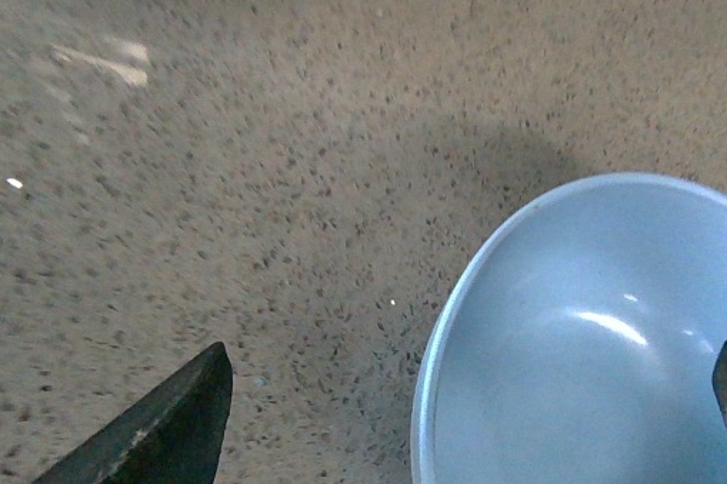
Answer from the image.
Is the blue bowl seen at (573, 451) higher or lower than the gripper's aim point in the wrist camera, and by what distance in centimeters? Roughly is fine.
Down 7 cm.

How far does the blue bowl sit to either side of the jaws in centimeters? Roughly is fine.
Right 4 cm.

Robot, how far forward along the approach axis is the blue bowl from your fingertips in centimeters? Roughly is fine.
Roughly 4 cm.

